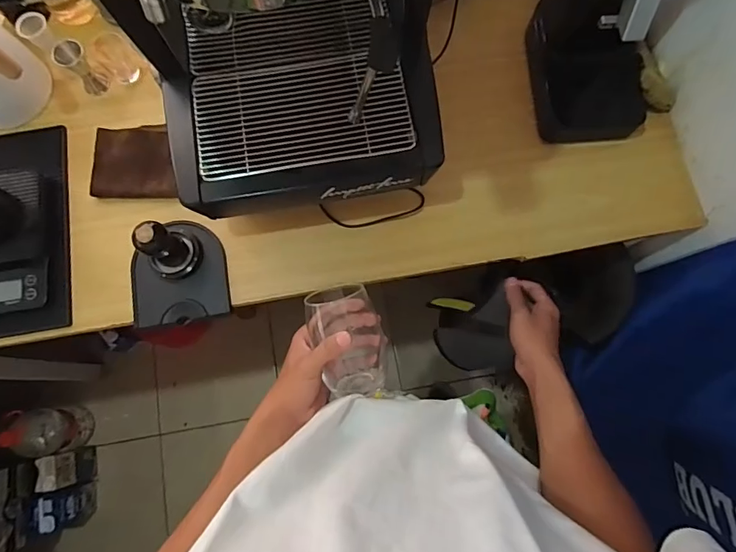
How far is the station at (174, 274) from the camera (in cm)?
57.3
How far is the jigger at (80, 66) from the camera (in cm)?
64.7
